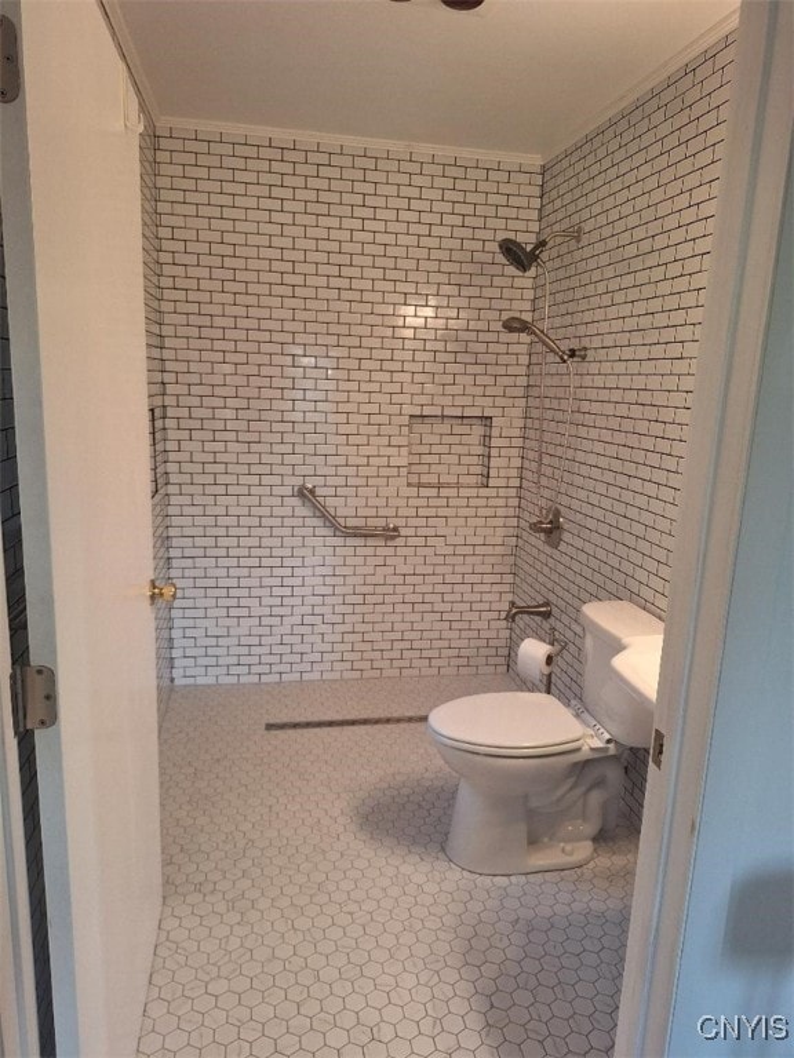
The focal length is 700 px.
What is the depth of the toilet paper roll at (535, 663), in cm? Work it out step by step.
Opposite edges: (535, 638), (535, 683)
Real size ≈ 15.6 cm
Size in pixels = 683 - 638 = 45 px
Depth = focal length × real size / size in pixels = 700 × 15.6 / 45 = 242.7 cm
